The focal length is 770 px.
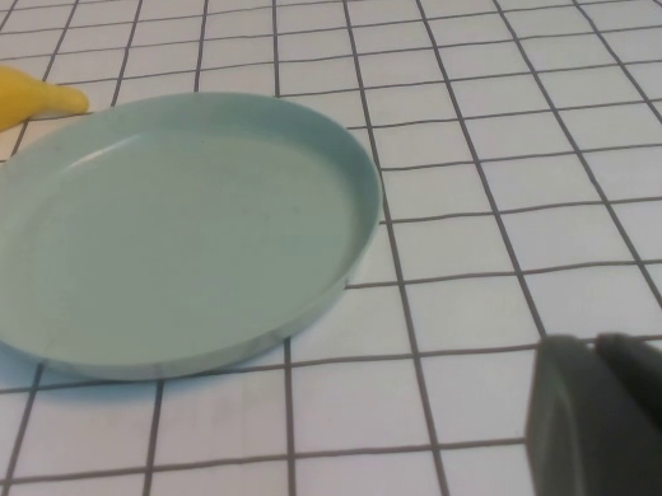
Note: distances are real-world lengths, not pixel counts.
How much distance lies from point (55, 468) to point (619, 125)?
1.016 ft

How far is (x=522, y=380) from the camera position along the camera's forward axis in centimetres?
28.6

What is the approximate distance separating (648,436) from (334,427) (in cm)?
19.5

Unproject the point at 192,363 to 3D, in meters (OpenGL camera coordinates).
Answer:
(-0.051, -0.043, -0.284)

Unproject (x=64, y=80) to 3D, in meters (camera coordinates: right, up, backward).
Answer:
(-0.164, 0.103, -0.473)

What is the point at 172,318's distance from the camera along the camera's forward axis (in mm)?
316

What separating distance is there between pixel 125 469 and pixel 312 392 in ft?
0.23

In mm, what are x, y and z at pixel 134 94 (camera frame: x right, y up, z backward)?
(-117, 91, -456)

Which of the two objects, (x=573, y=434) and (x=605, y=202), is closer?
(x=573, y=434)

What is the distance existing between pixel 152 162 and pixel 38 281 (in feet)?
0.31

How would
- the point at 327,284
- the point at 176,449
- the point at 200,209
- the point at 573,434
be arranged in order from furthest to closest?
1. the point at 200,209
2. the point at 327,284
3. the point at 176,449
4. the point at 573,434

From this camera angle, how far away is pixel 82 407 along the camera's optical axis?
0.29 m

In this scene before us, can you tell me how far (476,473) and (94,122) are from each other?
0.26 metres

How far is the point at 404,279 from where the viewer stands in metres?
0.33

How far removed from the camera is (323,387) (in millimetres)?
288

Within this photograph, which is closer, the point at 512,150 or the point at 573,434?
the point at 573,434

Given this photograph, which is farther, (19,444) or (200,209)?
(200,209)

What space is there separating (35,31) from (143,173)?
206 mm

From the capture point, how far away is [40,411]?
28.8cm

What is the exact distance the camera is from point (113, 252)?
0.35m

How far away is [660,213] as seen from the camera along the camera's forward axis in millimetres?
350

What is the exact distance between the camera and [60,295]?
1.080ft

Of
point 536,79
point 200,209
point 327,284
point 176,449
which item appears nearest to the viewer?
point 176,449
